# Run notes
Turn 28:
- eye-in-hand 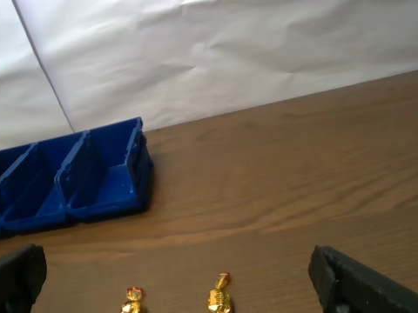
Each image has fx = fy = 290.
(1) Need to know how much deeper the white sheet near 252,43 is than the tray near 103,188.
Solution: 9.9 cm
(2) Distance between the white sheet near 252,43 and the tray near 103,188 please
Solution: 37.8 cm
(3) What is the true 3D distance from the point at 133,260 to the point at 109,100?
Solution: 35.9 cm
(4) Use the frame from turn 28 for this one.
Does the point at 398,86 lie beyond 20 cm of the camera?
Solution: Yep
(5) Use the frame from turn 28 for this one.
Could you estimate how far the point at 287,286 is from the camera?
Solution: 25.9 cm
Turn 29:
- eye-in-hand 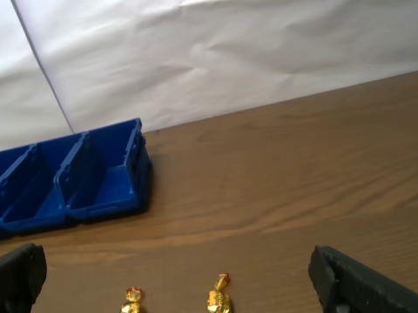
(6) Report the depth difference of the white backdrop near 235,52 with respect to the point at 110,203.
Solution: 18.8 cm
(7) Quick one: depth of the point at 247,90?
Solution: 59.2 cm
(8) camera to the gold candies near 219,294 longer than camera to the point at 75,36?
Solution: Nope
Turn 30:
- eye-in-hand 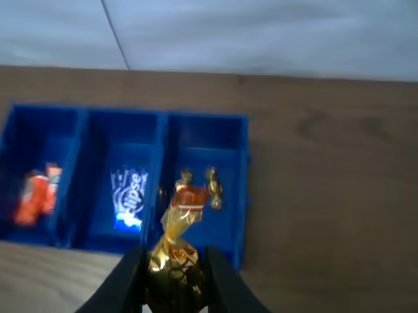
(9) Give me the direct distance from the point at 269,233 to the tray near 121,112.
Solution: 23.5 cm
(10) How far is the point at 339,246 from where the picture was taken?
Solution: 35.6 cm
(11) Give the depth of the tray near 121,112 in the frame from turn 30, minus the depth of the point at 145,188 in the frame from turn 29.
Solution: -6.5 cm
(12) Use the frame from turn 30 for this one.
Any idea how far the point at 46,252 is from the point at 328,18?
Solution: 44.4 cm
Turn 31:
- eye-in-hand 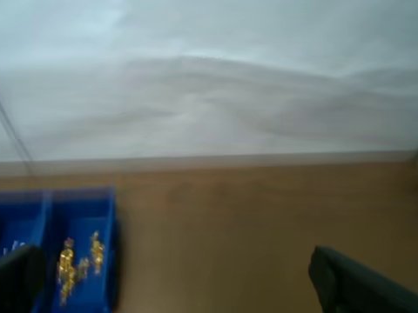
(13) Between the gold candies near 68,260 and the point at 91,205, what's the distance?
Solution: 8.6 cm
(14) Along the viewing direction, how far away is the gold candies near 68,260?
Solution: 40.1 cm
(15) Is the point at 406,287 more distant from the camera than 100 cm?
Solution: Nope
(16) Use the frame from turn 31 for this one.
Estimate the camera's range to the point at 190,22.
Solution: 36.5 cm
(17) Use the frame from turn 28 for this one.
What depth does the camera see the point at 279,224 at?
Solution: 32.4 cm
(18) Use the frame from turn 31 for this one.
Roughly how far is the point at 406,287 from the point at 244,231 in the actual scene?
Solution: 24.7 cm
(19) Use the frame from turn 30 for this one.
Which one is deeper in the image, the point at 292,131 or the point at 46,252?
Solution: The point at 292,131
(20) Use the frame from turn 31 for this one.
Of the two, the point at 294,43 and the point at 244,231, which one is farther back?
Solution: The point at 244,231
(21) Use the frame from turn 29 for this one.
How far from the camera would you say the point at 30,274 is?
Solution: 8.3 cm
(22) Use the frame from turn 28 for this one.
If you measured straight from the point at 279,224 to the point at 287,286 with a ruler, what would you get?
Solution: 7.7 cm
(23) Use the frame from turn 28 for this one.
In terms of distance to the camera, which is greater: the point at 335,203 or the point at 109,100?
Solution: The point at 109,100
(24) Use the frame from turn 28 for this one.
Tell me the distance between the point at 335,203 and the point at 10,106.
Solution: 61.4 cm
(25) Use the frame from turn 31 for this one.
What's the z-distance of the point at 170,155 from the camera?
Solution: 55.2 cm
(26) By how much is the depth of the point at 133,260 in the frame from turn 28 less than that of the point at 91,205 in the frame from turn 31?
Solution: 11.0 cm
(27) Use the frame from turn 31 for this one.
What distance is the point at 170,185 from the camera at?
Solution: 52.7 cm
